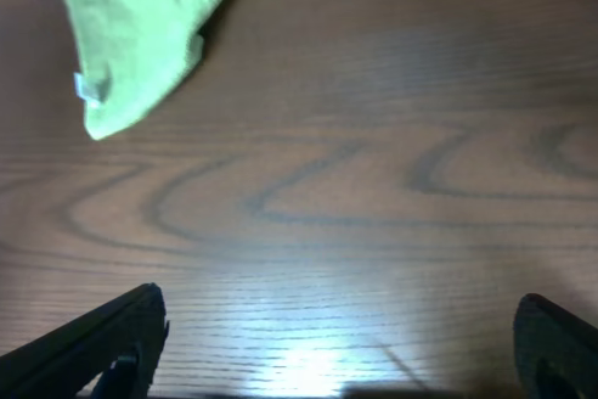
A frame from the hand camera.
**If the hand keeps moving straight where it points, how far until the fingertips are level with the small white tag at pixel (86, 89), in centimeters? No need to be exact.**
Around 28 cm to go.

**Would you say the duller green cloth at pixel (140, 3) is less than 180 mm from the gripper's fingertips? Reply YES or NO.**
NO

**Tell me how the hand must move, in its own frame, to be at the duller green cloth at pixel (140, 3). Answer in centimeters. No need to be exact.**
Move the gripper 18 cm to the left, 7 cm up and 32 cm forward.

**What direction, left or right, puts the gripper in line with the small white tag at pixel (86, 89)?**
I'm going with left.

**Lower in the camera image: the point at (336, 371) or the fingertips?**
The point at (336, 371) is lower in the camera image.

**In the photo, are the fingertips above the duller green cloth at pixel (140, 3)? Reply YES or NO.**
NO.

